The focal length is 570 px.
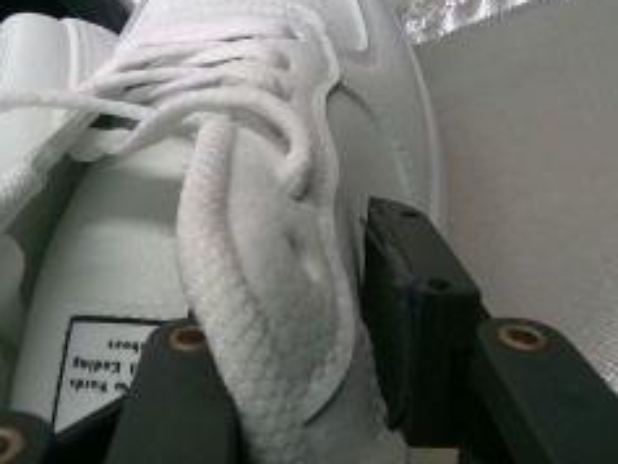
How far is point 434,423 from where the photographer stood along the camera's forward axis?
77 millimetres

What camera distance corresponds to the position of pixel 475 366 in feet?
0.236

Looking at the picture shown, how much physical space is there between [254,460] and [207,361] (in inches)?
0.50

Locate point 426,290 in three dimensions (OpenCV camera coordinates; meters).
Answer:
(0.015, 0.008, 0.075)

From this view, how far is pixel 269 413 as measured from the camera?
0.066 metres

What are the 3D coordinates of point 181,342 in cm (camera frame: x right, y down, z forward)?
(-1.6, 1.4, 7.2)

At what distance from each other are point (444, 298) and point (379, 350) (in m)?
0.016

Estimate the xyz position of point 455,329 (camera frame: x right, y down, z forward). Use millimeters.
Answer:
(19, 13, 76)

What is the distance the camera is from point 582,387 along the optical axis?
0.209 feet

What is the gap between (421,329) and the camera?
0.248 feet

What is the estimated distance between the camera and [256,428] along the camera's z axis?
66 mm

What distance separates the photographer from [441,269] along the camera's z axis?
81 millimetres

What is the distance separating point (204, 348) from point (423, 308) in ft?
0.094

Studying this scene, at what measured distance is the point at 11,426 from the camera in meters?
0.058

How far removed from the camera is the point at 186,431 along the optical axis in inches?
2.30

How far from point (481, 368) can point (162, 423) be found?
0.124ft
